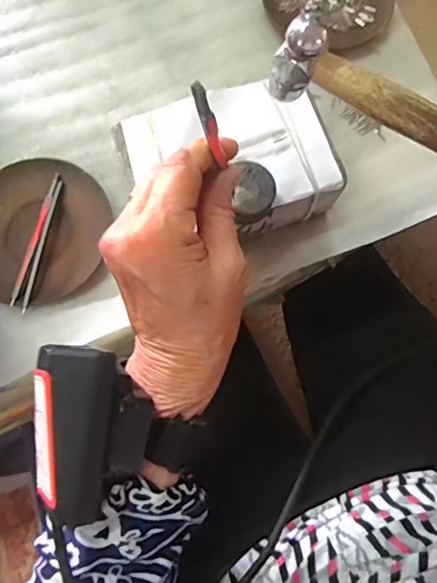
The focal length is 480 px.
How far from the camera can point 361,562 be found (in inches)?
11.26

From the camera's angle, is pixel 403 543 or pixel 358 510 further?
pixel 358 510

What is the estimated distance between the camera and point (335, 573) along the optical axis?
0.29 metres

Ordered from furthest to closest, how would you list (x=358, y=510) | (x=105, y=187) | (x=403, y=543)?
(x=105, y=187) > (x=358, y=510) > (x=403, y=543)

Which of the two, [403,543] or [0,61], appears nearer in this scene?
[403,543]

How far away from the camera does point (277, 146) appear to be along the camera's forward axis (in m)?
0.33

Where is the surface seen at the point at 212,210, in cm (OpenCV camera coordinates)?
(-0.3, -4.1, 23.7)

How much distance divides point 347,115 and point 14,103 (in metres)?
0.29

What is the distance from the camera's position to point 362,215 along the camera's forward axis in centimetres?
37.7

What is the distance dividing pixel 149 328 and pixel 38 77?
0.29 metres

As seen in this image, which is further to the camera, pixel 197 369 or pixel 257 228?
pixel 257 228

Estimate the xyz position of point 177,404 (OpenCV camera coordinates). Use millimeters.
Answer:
(-20, 52, 231)

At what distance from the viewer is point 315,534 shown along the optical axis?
0.32 meters

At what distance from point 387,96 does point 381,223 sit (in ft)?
0.58

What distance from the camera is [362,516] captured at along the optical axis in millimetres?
316

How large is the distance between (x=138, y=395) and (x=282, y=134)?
21.0cm

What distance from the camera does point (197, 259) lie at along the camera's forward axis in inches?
8.52

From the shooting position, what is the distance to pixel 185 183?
0.21 metres

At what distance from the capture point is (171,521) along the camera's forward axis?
0.765 feet

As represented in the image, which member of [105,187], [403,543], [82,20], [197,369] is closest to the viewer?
[197,369]

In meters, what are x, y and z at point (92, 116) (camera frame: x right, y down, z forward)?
(-0.108, -0.151, 0.395)

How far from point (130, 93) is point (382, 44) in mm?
231
